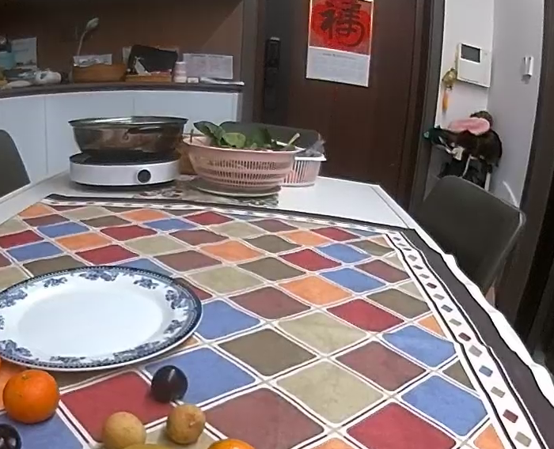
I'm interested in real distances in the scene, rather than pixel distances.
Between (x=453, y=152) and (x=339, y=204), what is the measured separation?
4.299ft

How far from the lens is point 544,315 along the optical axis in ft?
6.309

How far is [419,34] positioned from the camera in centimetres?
245.1

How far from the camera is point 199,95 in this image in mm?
2119

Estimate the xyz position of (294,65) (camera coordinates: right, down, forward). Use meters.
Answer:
(0.121, -0.856, 2.515)

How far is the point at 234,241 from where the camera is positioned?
718mm

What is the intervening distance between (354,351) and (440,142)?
2.067 metres

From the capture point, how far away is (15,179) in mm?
1140

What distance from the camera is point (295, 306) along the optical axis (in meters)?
0.526

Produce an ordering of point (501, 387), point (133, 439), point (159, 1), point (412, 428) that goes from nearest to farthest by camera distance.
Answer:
point (133, 439), point (412, 428), point (501, 387), point (159, 1)

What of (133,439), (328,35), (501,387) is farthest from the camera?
(328,35)

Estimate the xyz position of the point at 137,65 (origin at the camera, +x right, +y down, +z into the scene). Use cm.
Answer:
(-62.2, -79.9, 221.6)

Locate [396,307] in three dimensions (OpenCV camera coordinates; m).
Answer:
(0.144, 0.092, 0.565)

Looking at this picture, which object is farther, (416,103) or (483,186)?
(416,103)

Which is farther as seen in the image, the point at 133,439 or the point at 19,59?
the point at 19,59

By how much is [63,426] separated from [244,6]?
91.61 inches

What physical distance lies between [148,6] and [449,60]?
148.9cm

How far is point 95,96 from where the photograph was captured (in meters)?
2.086

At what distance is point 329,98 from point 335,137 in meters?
0.212

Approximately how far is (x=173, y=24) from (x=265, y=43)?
483 millimetres

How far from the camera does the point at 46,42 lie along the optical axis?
224.4 centimetres

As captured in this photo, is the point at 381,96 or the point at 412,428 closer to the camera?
the point at 412,428

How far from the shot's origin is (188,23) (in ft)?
7.444
